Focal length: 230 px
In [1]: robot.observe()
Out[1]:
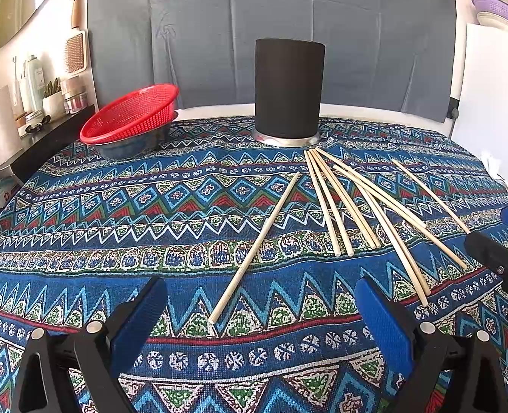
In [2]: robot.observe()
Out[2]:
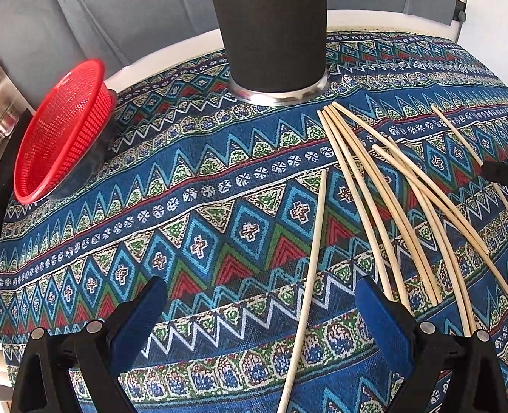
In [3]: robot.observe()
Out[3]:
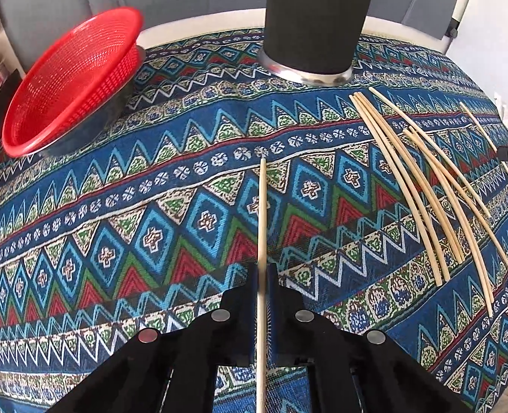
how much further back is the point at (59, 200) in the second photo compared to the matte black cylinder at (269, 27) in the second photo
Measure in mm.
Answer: 62mm.
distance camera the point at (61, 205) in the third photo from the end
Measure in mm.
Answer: 229mm.
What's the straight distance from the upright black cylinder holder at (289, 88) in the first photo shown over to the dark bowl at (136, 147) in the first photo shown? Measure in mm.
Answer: 236mm.
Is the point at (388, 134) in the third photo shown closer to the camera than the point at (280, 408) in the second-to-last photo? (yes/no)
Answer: No.
